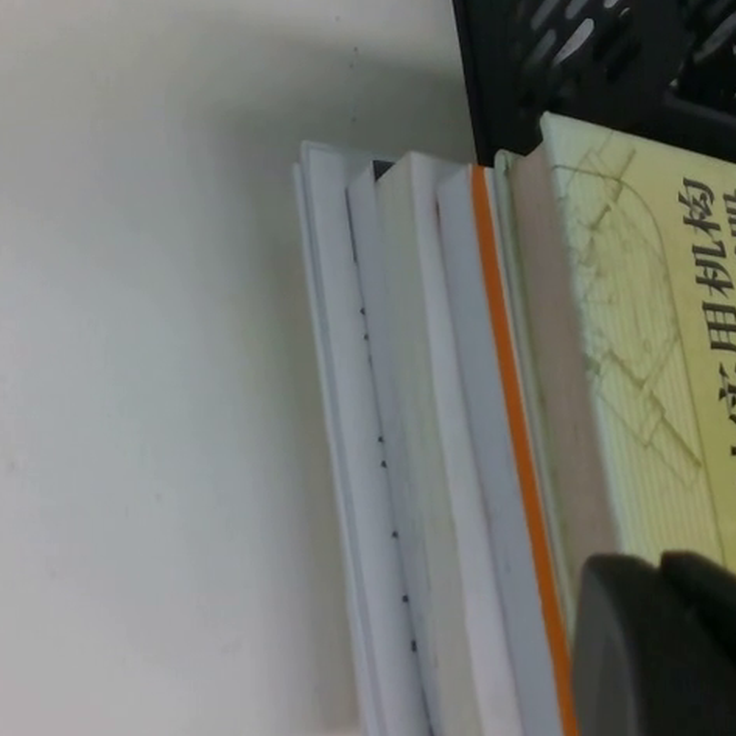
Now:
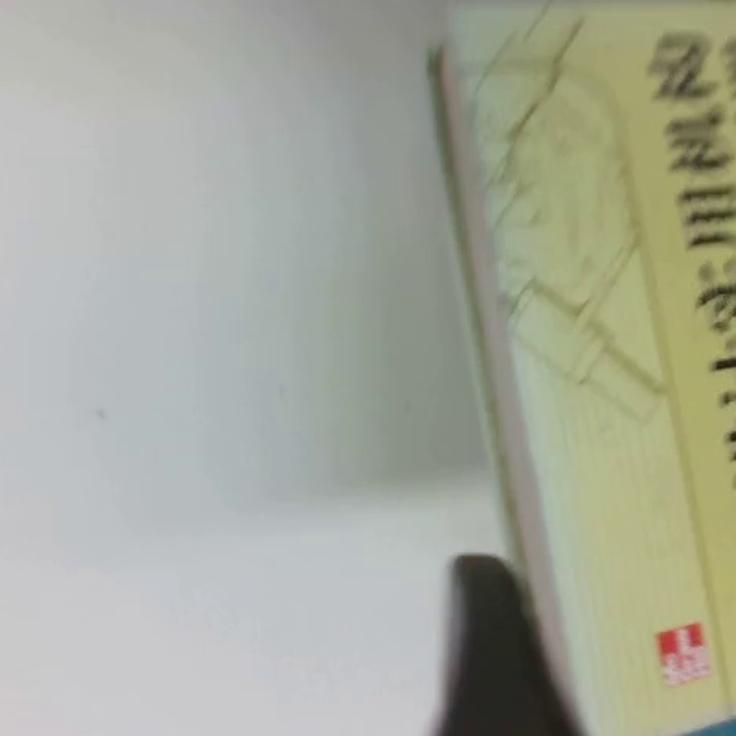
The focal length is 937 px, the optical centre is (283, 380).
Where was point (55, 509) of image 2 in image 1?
out of view
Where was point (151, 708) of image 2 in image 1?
out of view
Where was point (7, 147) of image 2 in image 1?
out of view
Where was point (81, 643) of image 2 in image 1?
out of view
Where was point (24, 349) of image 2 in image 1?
out of view
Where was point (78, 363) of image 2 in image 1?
out of view
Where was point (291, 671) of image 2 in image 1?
out of view
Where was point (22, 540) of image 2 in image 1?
out of view
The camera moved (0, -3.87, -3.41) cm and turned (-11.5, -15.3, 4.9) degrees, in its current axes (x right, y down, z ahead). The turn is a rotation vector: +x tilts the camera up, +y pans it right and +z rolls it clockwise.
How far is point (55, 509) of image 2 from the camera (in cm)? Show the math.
Same point in image 1: out of view, so can't triangulate
Depth by eye ≈ 31.6 cm
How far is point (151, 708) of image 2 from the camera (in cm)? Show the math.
Same point in image 1: out of view, so can't triangulate
Depth by eye ≈ 31.6 cm
